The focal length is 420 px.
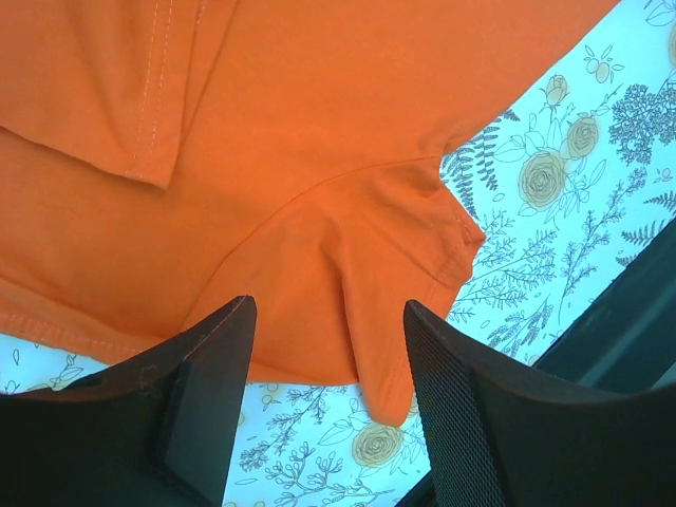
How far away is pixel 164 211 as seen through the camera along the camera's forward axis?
0.212 m

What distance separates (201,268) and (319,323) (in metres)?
0.079

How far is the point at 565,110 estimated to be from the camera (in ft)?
0.890

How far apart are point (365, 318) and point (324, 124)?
0.116m

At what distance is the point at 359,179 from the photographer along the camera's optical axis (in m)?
0.239

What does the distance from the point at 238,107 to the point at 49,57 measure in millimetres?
84

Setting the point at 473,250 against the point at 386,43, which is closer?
the point at 386,43

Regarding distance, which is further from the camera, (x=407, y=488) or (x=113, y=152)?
(x=407, y=488)

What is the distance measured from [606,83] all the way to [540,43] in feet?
0.205

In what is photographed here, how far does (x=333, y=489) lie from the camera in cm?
29.0

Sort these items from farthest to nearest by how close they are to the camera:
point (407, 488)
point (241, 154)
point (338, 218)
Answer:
point (407, 488) > point (338, 218) > point (241, 154)

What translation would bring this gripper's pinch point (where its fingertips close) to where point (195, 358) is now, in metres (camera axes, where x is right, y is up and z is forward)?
(-0.028, -0.004, -0.060)

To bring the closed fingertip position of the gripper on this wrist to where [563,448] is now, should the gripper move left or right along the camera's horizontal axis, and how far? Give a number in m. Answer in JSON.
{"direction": "right", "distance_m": 0.031}

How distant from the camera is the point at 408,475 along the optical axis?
12.13 inches

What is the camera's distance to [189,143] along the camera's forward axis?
0.688 feet

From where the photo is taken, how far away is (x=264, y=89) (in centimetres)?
21.4

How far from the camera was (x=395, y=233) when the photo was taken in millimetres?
255

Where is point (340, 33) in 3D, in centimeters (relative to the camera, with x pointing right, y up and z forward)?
(0.6, 11.8, 21.7)

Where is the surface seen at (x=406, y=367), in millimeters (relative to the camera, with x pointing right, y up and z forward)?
(52, -74, 281)

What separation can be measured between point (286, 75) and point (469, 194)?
134 mm

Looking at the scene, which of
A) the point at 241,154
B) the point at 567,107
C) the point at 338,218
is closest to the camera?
the point at 241,154

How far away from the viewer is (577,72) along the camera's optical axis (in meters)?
0.267

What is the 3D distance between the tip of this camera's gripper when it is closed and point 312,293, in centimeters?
10.0

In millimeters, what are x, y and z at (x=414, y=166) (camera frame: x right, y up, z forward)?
(51, 54, 247)

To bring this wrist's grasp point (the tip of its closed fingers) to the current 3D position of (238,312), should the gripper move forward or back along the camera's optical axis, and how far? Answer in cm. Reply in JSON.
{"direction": "back", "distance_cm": 2.2}

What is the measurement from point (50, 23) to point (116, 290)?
0.124 metres

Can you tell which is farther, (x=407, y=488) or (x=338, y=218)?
(x=407, y=488)
